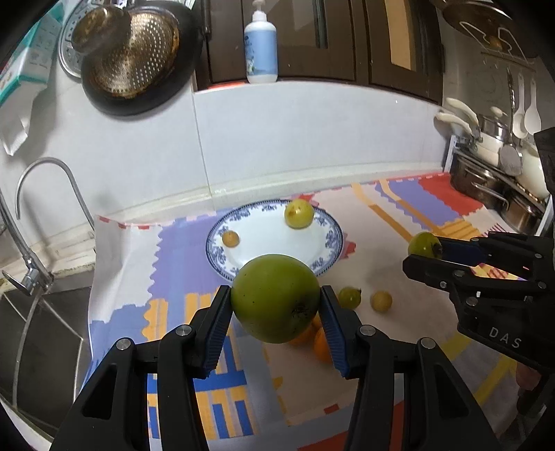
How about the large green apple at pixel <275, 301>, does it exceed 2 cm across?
yes
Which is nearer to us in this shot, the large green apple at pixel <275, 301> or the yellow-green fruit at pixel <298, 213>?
large green apple
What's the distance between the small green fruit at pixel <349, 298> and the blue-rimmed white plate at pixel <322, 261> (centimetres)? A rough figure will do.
8
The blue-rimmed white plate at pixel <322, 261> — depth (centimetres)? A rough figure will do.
29
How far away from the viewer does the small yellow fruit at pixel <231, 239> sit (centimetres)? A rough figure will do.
33
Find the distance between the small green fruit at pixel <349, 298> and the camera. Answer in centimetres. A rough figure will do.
23
